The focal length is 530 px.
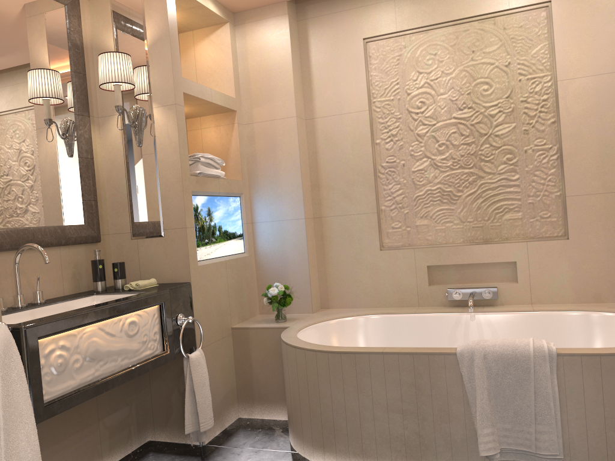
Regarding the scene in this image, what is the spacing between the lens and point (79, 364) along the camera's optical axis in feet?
6.49

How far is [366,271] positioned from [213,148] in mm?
1265

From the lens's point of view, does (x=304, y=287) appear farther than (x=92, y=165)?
Yes

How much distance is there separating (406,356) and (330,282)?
1261mm

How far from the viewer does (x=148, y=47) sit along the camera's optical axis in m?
2.78

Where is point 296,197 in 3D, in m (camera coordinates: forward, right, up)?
(3.35, -0.07, 0.21)

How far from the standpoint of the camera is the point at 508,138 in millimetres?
3069

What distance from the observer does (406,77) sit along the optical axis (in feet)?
10.7

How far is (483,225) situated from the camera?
3139 mm

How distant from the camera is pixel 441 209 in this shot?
3215 mm

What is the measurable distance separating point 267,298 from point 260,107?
1.22 metres

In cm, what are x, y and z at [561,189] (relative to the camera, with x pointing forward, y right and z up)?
(299, 142, 23)

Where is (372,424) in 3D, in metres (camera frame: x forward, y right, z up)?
(2.30, 0.28, -0.84)

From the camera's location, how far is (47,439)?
2.28 meters

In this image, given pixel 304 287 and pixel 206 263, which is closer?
pixel 206 263

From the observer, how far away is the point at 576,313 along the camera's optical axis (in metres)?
2.81

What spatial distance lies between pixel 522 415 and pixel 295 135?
2.04m

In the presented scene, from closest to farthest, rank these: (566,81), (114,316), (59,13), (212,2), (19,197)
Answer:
(114,316) → (19,197) → (59,13) → (566,81) → (212,2)

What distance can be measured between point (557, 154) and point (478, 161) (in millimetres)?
421

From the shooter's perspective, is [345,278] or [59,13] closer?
[59,13]

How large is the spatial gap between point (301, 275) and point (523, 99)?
1.67 m

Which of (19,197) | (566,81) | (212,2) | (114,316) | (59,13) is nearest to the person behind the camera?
(114,316)

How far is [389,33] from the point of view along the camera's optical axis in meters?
3.26
